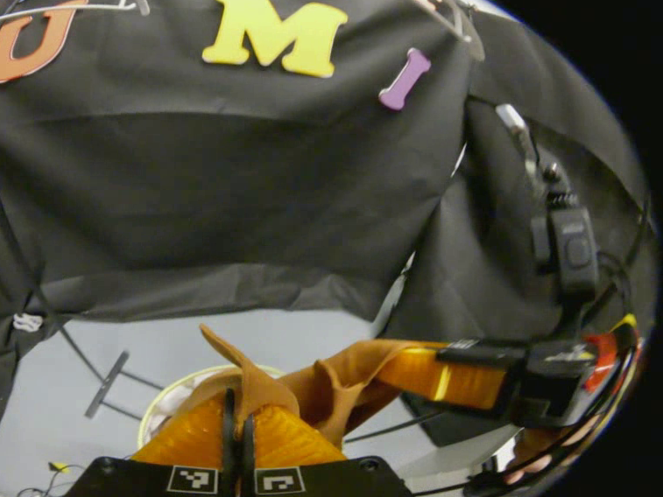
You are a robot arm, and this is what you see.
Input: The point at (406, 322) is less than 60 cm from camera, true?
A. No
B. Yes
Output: A
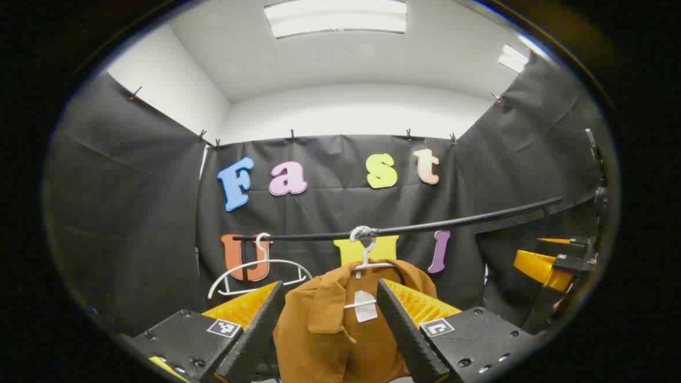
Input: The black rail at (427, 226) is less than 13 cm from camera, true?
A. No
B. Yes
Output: A
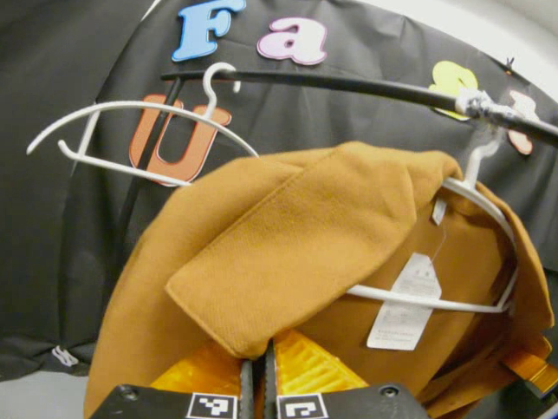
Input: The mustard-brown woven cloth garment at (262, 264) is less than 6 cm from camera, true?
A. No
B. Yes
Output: A
